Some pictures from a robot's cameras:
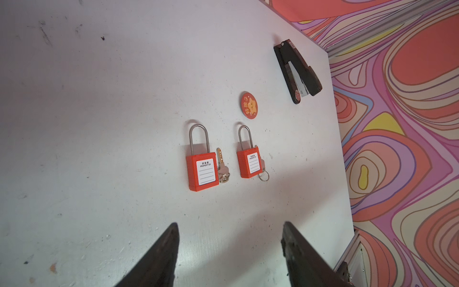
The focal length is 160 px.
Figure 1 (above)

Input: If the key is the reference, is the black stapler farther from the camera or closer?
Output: Farther.
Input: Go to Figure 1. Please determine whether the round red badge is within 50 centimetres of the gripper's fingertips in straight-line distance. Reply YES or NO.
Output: YES.
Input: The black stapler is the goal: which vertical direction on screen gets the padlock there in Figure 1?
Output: Up.
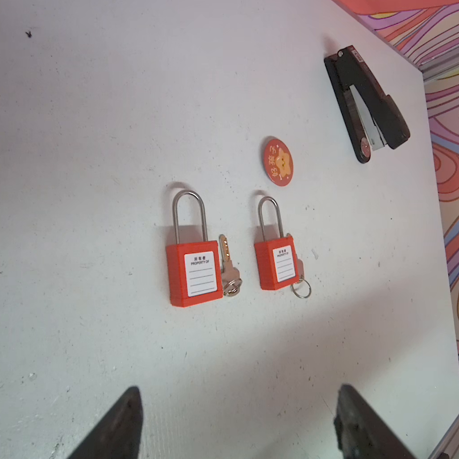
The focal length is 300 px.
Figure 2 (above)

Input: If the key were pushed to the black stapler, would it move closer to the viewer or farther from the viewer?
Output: Farther.
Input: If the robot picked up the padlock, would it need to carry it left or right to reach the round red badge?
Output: Right.
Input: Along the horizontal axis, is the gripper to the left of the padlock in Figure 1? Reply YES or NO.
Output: NO.
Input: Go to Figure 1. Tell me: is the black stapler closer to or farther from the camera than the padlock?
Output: Farther.
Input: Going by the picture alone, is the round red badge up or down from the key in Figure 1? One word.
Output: Up.
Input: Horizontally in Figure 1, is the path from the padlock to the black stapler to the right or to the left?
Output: Right.
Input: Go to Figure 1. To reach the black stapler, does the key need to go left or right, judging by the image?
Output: Right.
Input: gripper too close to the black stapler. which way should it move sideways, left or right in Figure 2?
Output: Left.
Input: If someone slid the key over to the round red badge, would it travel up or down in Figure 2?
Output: Up.
